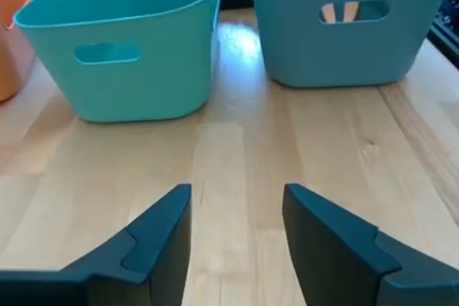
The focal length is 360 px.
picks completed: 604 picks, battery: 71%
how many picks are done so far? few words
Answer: 604 picks
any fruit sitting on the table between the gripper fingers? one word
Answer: No
whats the distance gripper tips -> the teal bin seen at <132, 30>
No need to be exact.
Answer: Roughly 0.23 meters.
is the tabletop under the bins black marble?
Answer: No, it's light wood.
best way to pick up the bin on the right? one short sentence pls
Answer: Grip it by the rim or handle cutout and keep it level so the contents don't spill.
